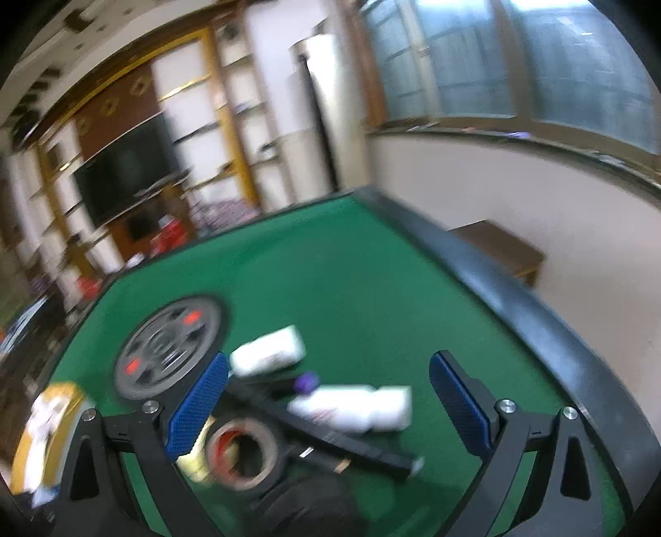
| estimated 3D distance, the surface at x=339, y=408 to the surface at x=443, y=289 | 18.1 cm. |
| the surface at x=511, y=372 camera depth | 15.7 cm. |
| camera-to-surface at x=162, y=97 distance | 143.7 cm. |
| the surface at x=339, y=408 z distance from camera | 15.0 cm. |
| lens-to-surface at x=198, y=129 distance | 169.9 cm. |
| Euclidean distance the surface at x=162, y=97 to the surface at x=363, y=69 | 173.5 cm. |
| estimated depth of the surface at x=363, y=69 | 142.2 cm. |
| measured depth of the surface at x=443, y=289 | 26.4 cm. |
